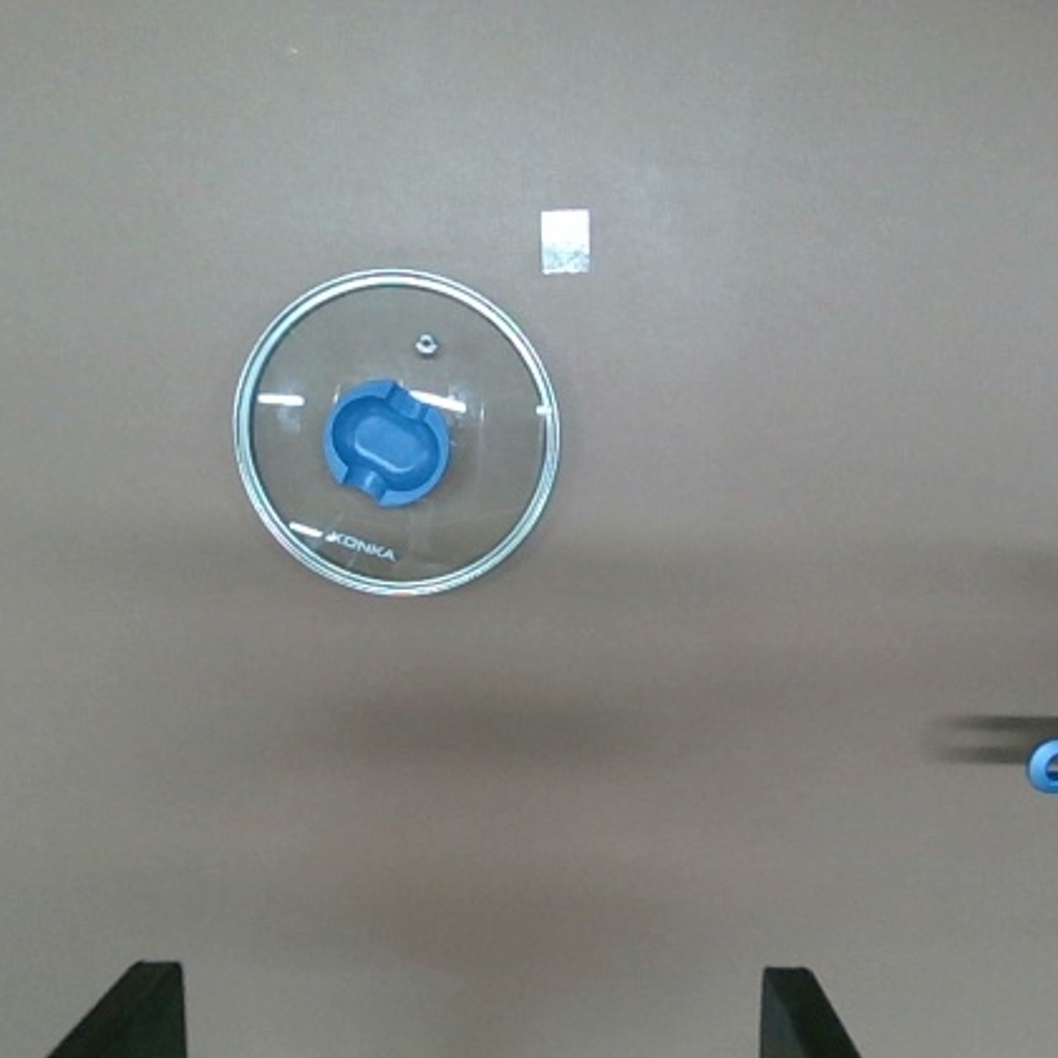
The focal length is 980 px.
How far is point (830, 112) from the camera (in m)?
0.49
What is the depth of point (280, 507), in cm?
53.4
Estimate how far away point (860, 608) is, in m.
0.56
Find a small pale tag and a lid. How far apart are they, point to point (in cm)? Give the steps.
Small pale tag: pixel (568, 245), depth ≈ 50.6 cm
Lid: pixel (399, 467), depth ≈ 47.7 cm
Gap across the image ≈ 14.6 cm
Depth gap = 50.6 - 47.7 = 2.9 cm
Distance = sqrt(gap across the image^2 + depth gap^2) = sqrt(14.6^2 + 2.9^2) = 14.9 cm
